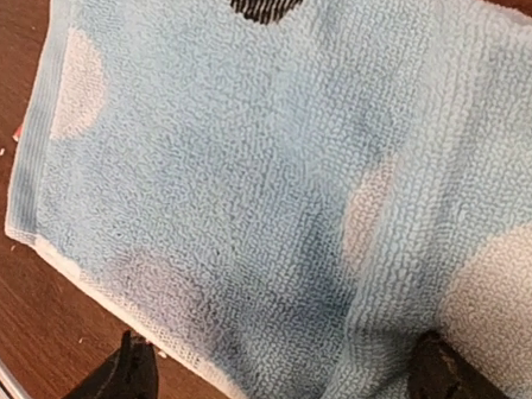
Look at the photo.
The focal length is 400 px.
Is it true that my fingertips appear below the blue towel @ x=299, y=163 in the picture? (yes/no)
Yes
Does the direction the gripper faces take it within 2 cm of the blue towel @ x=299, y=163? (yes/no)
No
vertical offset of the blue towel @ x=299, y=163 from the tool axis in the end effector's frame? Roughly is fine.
Up by 4 cm
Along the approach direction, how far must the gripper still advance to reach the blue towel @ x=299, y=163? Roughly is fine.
3 cm
